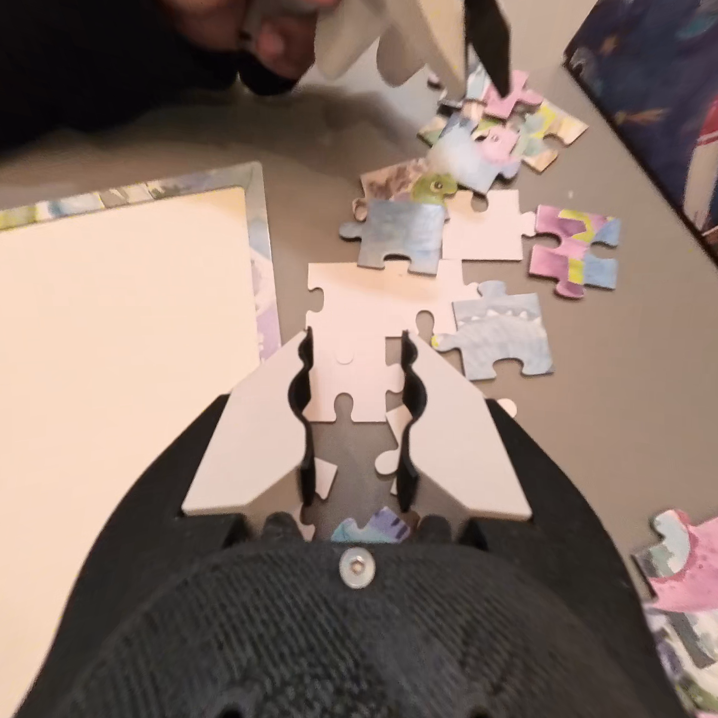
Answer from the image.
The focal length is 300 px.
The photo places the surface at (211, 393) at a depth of 6.6 inches.
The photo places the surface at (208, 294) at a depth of 7.2 inches.
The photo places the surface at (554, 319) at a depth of 6.5 inches.
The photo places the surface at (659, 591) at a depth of 5.3 inches.
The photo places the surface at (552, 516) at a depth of 2.4 inches.
